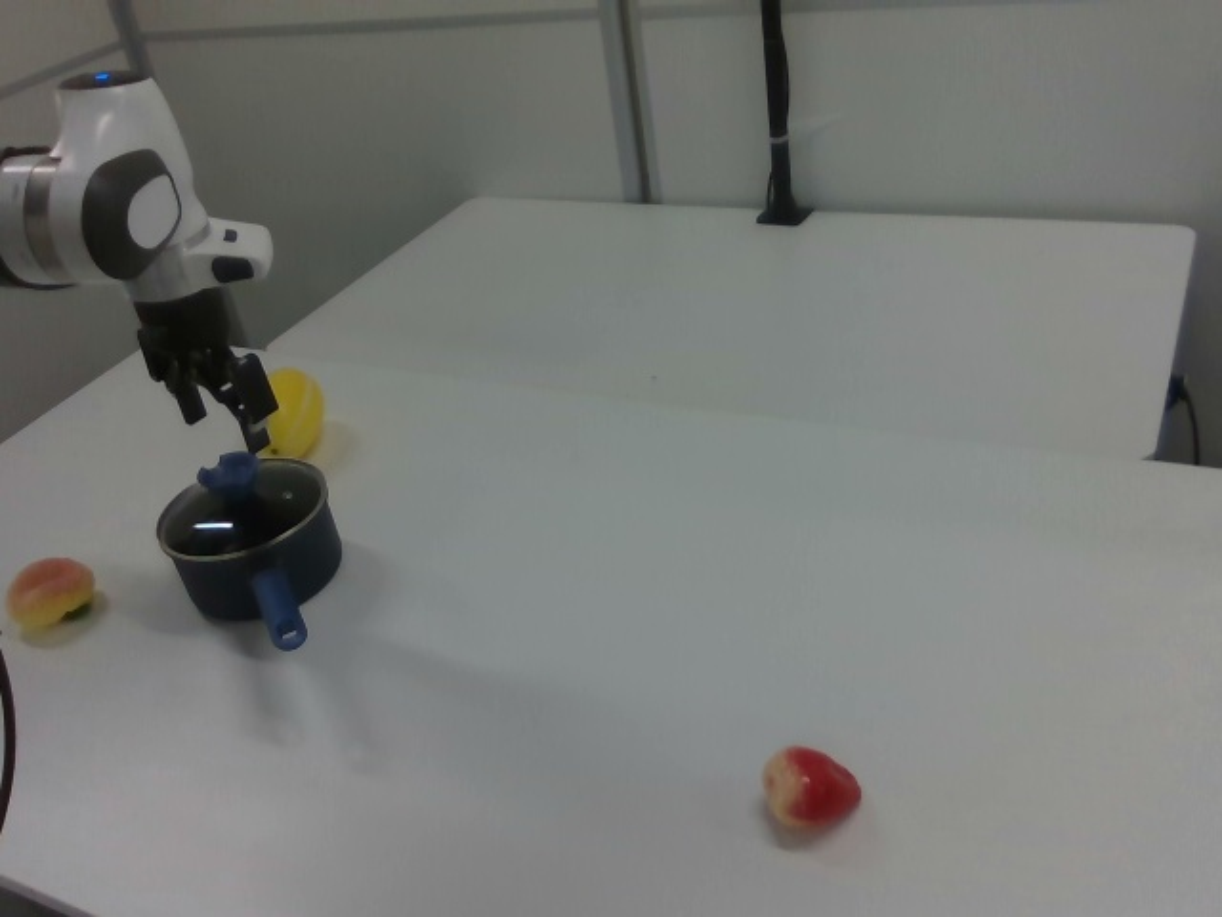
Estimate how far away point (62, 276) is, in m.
0.860
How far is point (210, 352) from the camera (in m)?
1.027
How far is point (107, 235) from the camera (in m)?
0.842
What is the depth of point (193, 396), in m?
1.125
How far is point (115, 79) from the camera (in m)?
0.893
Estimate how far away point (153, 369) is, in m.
1.105
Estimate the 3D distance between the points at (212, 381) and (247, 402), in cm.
4.3
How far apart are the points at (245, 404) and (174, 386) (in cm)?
11.0
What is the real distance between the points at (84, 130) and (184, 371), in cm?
26.6
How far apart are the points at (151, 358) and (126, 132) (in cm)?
27.1
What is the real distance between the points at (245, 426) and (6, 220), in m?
0.289
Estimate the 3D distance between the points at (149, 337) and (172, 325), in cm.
3.3
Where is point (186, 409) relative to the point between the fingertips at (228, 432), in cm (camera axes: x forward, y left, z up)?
0.5, 4.2, 2.2
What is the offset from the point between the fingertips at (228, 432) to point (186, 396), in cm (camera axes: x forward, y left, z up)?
0.0, 4.1, 3.5
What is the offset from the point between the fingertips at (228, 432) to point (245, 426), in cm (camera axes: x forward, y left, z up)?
-4.9, -3.2, 0.4
